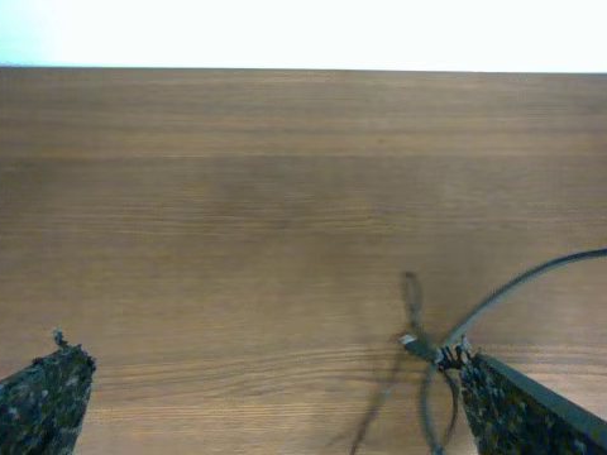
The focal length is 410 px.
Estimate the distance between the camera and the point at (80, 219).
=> ~17.7 inches.
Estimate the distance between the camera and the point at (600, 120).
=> ~23.0 inches.
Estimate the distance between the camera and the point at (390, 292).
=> ~17.6 inches.
